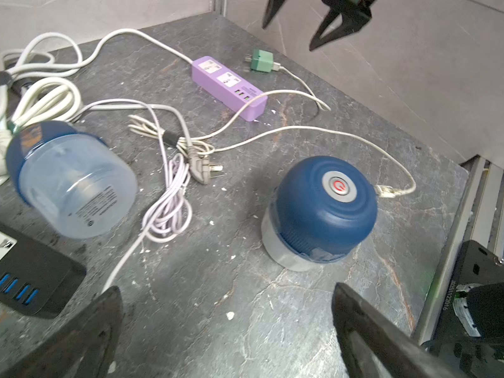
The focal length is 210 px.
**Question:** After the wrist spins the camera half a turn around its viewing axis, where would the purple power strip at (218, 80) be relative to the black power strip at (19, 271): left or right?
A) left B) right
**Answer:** A

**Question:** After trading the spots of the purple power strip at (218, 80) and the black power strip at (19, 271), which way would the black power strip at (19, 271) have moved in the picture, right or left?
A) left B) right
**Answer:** B

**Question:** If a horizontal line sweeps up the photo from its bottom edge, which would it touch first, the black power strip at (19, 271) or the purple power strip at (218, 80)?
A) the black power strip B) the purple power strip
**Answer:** A

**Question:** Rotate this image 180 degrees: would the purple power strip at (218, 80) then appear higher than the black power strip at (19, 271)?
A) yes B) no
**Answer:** B

